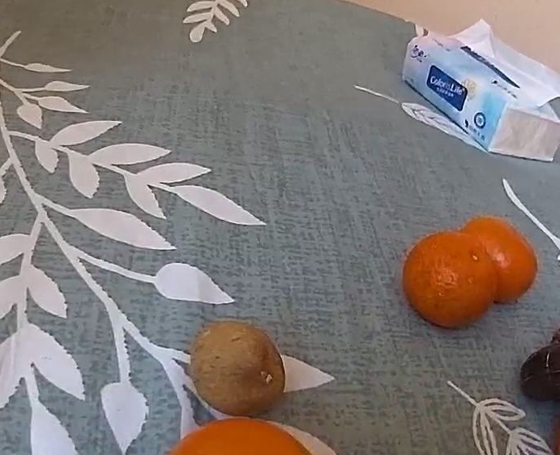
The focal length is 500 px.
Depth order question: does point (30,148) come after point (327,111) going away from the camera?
no

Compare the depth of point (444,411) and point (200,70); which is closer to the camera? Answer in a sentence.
That would be point (444,411).

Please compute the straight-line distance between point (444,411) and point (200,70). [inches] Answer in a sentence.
It's about 10.3 inches.

